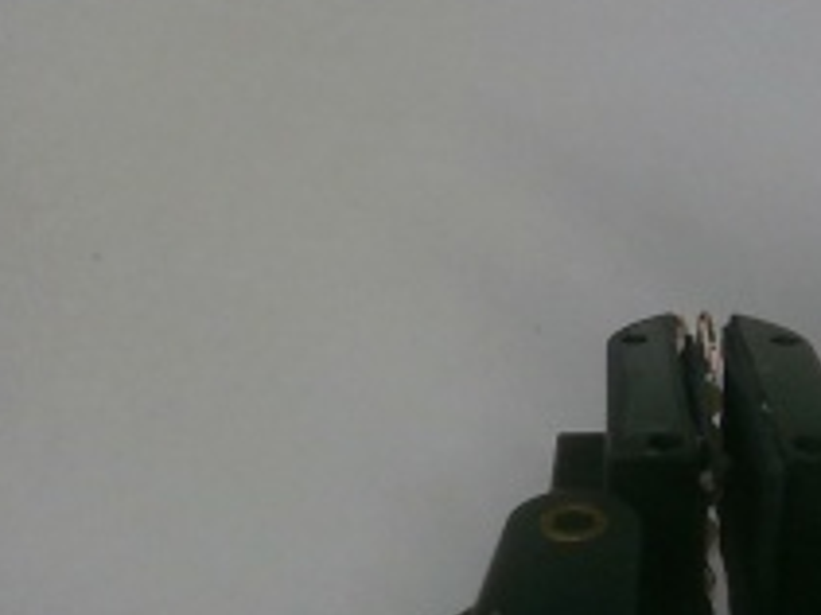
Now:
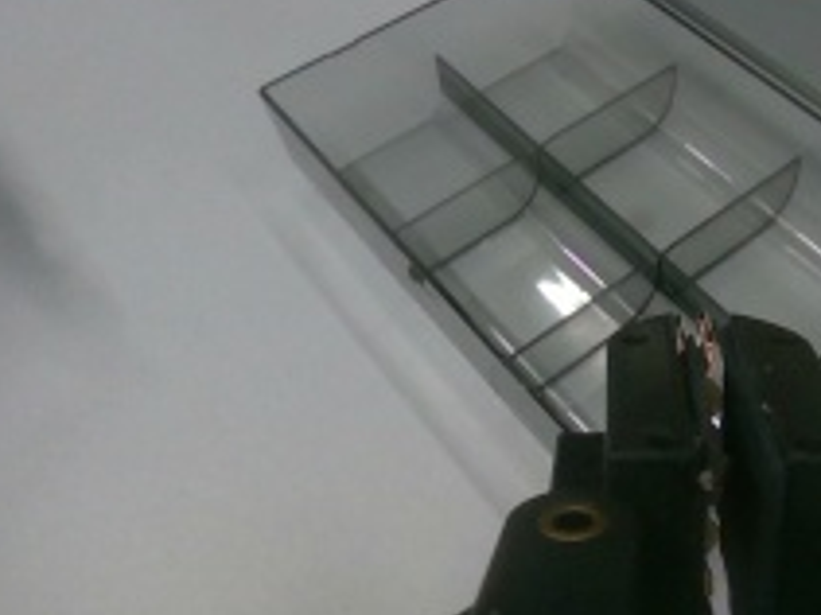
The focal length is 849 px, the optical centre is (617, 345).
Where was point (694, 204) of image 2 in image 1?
out of view
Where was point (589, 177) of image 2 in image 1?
out of view
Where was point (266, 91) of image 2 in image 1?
out of view
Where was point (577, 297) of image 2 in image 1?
out of view
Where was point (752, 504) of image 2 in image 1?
on the gripper
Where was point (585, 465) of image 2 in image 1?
on the gripper
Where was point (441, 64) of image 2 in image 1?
out of view
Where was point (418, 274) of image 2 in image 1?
out of view
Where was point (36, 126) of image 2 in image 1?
out of view
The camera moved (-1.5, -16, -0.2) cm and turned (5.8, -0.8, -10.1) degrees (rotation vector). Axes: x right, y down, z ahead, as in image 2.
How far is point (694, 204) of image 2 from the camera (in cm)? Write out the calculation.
Same point in image 1: out of view, so can't triangulate
Depth by eye ~ 28.8 cm
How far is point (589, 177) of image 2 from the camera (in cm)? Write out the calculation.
Same point in image 1: out of view, so can't triangulate
Depth by eye ~ 29.6 cm
